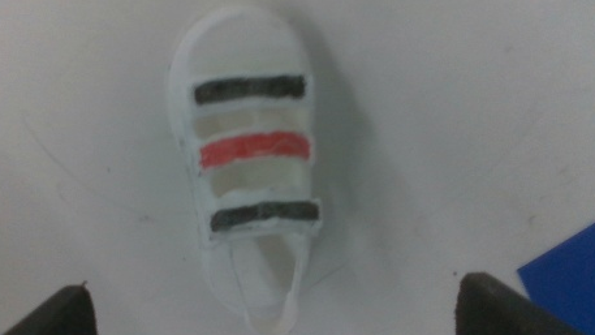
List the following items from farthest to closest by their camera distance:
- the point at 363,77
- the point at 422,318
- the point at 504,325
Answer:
the point at 422,318 → the point at 363,77 → the point at 504,325

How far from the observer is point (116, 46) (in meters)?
0.214

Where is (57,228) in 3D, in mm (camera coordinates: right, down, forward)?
(-96, 24, 231)

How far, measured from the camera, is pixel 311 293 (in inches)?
10.50

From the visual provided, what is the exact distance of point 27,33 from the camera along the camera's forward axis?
0.678 feet

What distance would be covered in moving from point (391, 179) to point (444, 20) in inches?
2.68

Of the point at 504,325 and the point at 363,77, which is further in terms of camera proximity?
the point at 363,77

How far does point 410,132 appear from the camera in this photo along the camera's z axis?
25.2cm

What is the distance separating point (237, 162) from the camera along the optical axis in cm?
20.3

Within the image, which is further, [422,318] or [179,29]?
[422,318]

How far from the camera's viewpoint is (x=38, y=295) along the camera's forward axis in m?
0.238

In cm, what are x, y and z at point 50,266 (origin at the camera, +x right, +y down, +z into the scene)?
(-10.1, 4.0, 23.5)

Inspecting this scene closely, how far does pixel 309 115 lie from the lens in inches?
8.95

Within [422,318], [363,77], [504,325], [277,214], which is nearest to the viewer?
[504,325]

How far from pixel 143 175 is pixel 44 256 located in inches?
2.06

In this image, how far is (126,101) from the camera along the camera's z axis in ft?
0.724

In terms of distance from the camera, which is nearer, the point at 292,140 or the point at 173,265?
the point at 292,140

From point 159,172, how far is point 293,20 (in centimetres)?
8.0

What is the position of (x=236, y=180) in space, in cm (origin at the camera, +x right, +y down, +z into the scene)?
(-2.1, 0.5, 20.6)

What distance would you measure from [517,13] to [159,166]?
157mm

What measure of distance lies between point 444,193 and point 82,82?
0.521ft

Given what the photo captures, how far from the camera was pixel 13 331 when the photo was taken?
0.310 ft

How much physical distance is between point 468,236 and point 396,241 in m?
0.035
